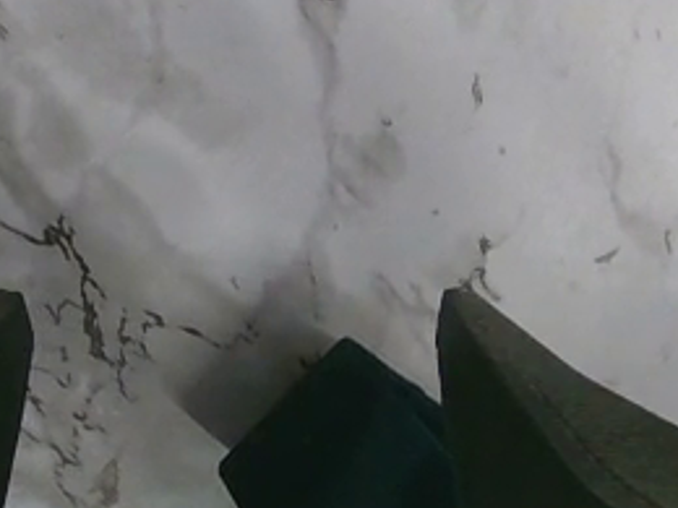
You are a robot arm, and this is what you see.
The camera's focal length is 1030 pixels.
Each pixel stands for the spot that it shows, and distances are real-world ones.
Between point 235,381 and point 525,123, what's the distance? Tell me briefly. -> Close to 0.082 m.
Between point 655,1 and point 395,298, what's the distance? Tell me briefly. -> Close to 0.091 m.
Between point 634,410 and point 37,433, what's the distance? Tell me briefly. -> Close to 0.114 m.
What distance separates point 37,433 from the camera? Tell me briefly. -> Roughly 0.180 m from the viewpoint.
